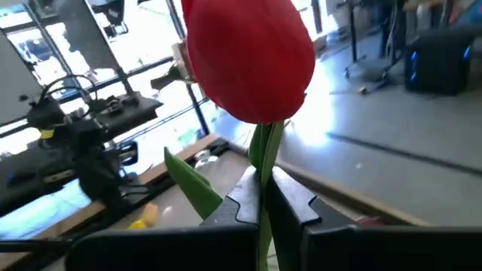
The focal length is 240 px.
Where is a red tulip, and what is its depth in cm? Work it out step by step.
Pixel: (251, 53)
Endpoints: (191, 61), (314, 61)
Size in the image = 314 - 191 = 123 px
True size: about 4.1 cm
Distance from the camera = focal length * true size / size in the image = 240 * 4.1 / 123 = 8.0 cm
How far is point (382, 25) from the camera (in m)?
3.307
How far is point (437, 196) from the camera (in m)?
1.438
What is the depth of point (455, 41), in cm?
217.0
